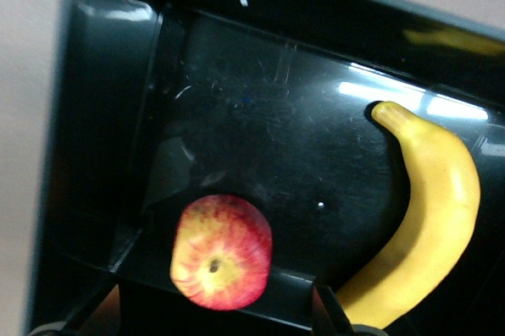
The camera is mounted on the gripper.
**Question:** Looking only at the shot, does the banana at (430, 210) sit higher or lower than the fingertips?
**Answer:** The banana at (430, 210) is higher in the shot.

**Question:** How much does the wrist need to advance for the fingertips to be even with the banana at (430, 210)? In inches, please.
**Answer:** 2.2 in ahead.

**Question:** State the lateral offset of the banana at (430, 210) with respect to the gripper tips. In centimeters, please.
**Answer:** Looks like 13.8 cm to the right.

